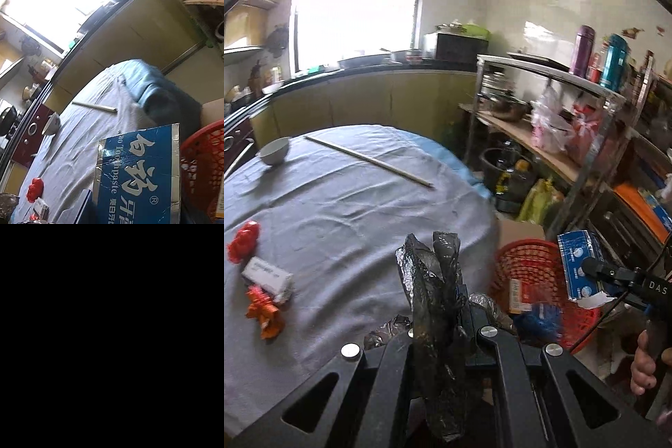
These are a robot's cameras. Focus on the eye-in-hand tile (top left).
How far from the spot at column 70, row 117 is the blue toothpaste box at column 139, row 197?
[A] 685 mm [B] 979 mm
A

How far from the spot at column 98, row 213 is the spot at column 123, row 90?
[A] 314 mm [B] 151 mm
A

How far from the spot at column 78, row 136 is the spot at column 100, row 61?
[A] 1172 mm [B] 601 mm
A

How far from the spot at column 214, row 133 is the spot at column 42, row 57?
[A] 4757 mm [B] 2232 mm
B

